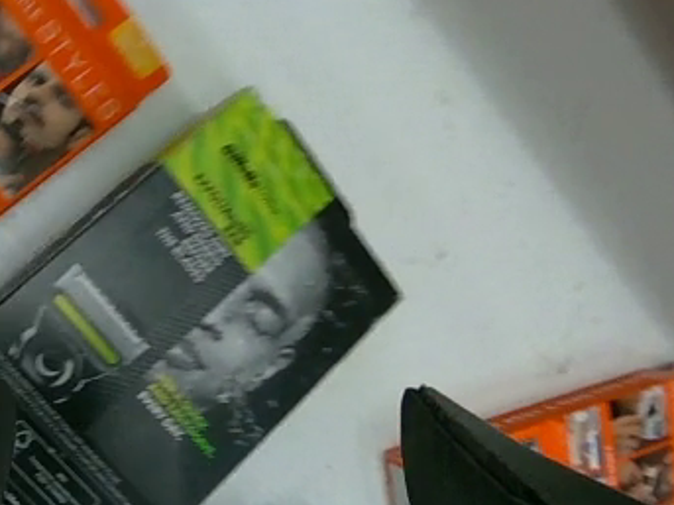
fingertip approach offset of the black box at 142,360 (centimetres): 6
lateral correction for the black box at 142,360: left
